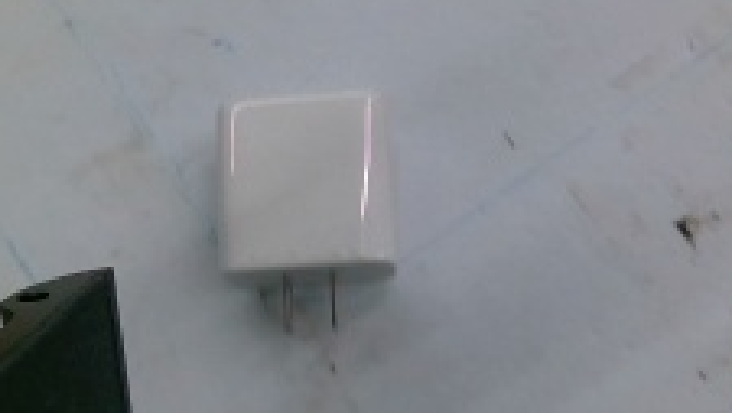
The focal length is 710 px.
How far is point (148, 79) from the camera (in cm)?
22.1
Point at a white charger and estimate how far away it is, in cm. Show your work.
Pixel: (310, 183)
Edge pixels: (219, 208), (392, 208)
Span in the image = 392 - 219 = 173 px
True span ≈ 4.4 cm
Depth = focal length * true span / span in the image = 710 * 4.4 / 173 = 18.1 cm
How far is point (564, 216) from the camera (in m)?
0.207
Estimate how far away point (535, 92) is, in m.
0.215
